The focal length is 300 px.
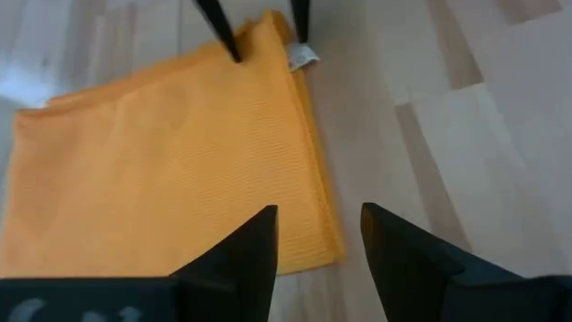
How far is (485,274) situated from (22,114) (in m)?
0.33

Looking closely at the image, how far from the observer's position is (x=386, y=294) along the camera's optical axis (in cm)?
8.3

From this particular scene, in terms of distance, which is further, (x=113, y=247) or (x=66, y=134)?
(x=66, y=134)

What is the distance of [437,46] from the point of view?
156mm

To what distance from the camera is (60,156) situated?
0.730 feet

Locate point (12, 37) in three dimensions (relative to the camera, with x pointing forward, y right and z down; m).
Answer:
(0.306, -0.275, -0.124)

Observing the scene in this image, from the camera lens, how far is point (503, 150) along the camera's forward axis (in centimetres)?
13.1

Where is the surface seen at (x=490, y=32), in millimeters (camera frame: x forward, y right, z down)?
(149, 103, -65)

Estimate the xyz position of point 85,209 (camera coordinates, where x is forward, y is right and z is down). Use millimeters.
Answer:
(198, -132, 32)

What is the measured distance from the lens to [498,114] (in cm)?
13.6

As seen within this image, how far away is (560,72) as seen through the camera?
13.3cm

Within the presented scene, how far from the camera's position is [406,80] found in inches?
6.14

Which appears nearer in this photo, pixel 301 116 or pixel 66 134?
pixel 301 116

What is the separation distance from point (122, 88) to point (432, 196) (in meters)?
0.22

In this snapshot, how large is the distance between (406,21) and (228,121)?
0.12m

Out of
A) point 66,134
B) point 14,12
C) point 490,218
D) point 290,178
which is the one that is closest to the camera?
point 490,218

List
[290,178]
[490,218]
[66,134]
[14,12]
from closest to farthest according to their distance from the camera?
[490,218], [290,178], [66,134], [14,12]

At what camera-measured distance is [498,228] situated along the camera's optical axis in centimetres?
12.2

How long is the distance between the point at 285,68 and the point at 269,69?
1.1 centimetres

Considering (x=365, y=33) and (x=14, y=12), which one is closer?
(x=365, y=33)

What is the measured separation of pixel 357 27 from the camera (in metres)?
0.18

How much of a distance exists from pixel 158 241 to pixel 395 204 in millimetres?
131
